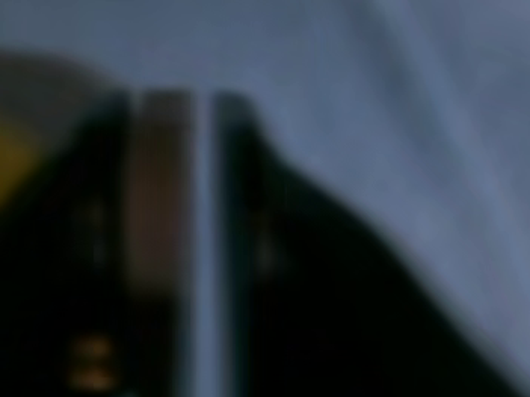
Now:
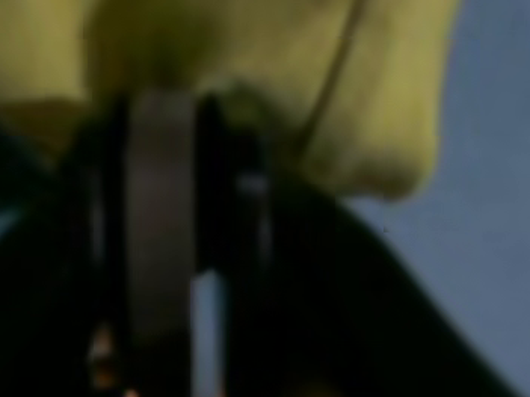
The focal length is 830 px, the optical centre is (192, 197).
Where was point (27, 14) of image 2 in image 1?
out of view
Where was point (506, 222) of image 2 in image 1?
out of view
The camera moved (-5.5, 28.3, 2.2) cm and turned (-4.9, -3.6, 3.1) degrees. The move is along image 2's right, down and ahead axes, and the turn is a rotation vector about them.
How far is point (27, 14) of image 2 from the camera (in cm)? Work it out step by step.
Same point in image 1: out of view, so can't triangulate
Estimated depth ~ 13.4 cm
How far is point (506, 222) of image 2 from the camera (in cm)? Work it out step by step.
Same point in image 1: out of view, so can't triangulate
Estimated depth ~ 16.6 cm
